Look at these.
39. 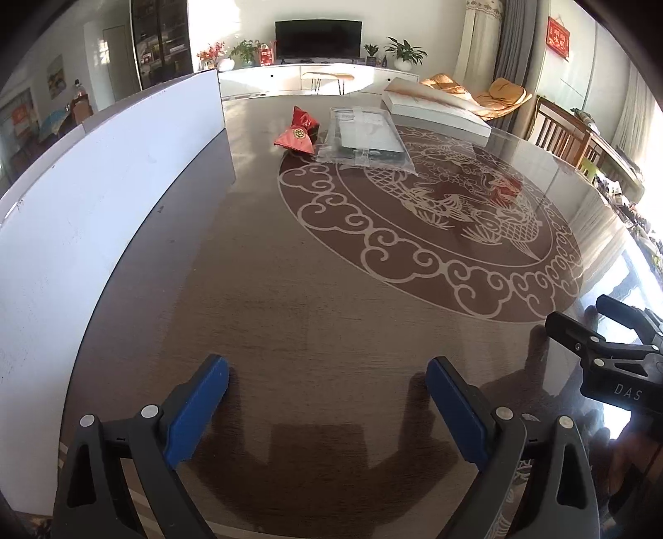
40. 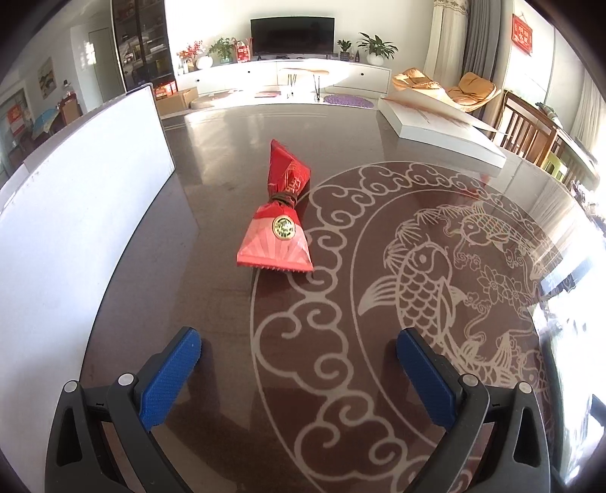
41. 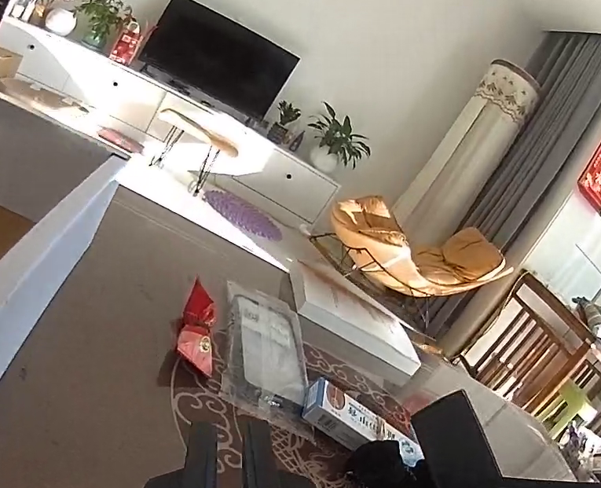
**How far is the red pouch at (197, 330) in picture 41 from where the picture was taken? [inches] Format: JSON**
{"estimate_in": 15.4}

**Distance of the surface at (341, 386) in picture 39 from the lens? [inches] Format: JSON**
{"estimate_in": 4.5}

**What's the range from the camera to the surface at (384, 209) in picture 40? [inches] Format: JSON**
{"estimate_in": 6.8}

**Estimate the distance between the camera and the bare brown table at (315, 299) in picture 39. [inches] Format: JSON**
{"estimate_in": 5.6}

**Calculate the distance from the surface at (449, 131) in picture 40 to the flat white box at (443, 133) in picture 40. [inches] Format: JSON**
{"estimate_in": 0.8}

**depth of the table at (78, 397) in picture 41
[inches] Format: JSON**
{"estimate_in": 11.0}

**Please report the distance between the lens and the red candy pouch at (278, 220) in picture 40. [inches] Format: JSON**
{"estimate_in": 5.0}

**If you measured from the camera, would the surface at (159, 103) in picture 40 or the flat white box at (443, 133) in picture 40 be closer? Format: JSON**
{"estimate": "flat white box at (443, 133) in picture 40"}

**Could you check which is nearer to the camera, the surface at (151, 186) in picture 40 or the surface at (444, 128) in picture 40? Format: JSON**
{"estimate": "surface at (151, 186) in picture 40"}

